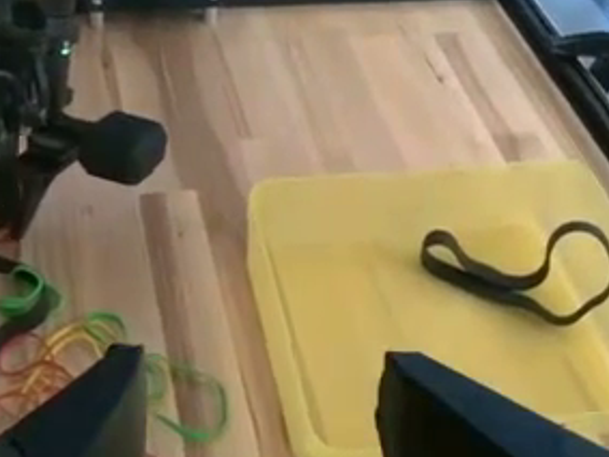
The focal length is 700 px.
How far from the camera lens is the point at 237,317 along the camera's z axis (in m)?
0.47

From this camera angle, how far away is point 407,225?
0.53 meters

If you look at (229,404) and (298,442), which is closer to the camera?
(298,442)

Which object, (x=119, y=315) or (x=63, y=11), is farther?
(x=119, y=315)

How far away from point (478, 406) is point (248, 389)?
0.37 metres

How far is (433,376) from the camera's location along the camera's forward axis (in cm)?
9.4

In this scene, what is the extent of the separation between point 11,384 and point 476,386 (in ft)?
1.23

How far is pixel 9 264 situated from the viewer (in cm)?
44.3

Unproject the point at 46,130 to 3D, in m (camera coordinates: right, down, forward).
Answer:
(-0.155, -0.059, 0.403)

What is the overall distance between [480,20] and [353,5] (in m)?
0.13

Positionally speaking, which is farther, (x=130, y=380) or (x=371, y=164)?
(x=371, y=164)

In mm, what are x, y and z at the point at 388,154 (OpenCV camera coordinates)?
(66, -61, 592)

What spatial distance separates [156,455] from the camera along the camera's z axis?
1.302 ft

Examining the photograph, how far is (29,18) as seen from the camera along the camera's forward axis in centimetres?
34.1

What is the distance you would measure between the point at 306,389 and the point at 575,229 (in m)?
0.22

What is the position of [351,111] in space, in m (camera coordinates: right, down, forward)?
(0.038, -0.101, 0.617)

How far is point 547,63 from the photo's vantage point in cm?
70.2

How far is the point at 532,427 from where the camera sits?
0.08m

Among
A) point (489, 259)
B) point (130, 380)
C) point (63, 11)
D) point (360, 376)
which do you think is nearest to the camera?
point (130, 380)

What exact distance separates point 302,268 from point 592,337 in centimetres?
20.9

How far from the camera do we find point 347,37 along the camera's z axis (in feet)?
2.22

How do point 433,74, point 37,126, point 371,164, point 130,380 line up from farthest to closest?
point 433,74, point 371,164, point 37,126, point 130,380

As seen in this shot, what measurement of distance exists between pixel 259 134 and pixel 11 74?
0.806 ft
